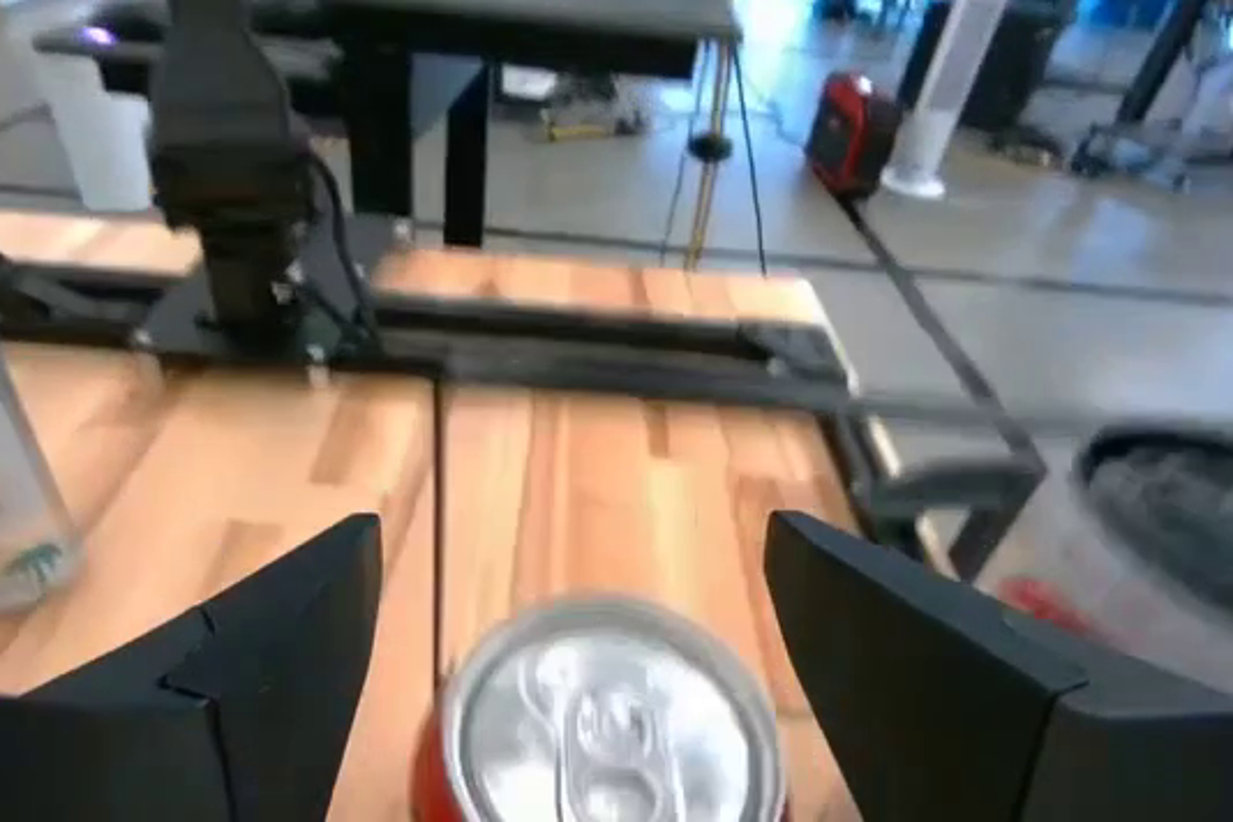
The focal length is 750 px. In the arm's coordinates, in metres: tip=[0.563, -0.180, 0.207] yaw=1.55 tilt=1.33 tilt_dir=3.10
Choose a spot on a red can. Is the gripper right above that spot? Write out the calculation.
Red can: at (601, 719)
Going straight down, the gripper lands at: (558, 670)
Offset right in the picture ≈ 0.006 m
Offset up in the picture ≈ -0.009 m
Picture right, in the arm's axes = (cos(yaw), sin(yaw)) = (cos(1.55), sin(1.55)) = (0.021, 1.000)
Picture up, in the arm's axes = (-sin(yaw), cos(yaw)) = (-1.000, 0.021)
Move = offset right × picture right + offset up × picture up = 0.006 × (0.021, 1.000) + (-0.009) × (-1.000, 0.021) = (0.009, 0.006) m
Goal = tip + move = (0.563, -0.180) + (0.009, 0.006) = (0.572, -0.174) m
Distance to move = √(0.009² + 0.006²) = 0.011 m
Lined up (within 0.02 m)? 0.011 < 0.02, so yes
